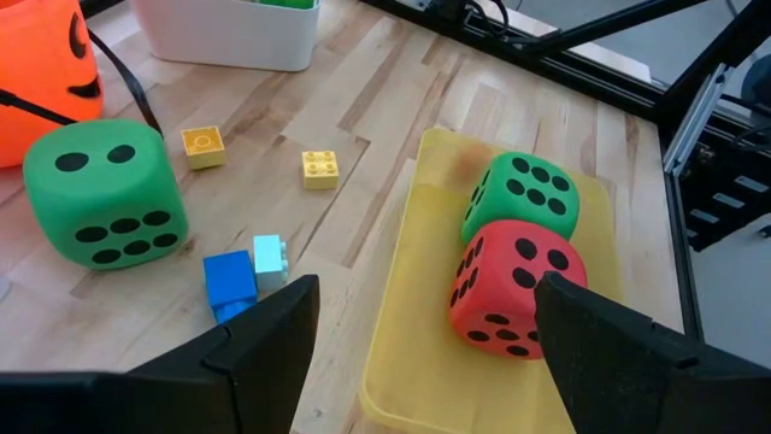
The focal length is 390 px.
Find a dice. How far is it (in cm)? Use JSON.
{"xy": [105, 199], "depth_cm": 24.1}
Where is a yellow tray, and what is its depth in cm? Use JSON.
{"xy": [440, 387], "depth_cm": 29.7}
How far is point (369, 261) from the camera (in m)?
0.347
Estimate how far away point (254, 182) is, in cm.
36.9
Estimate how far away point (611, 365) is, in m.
0.072
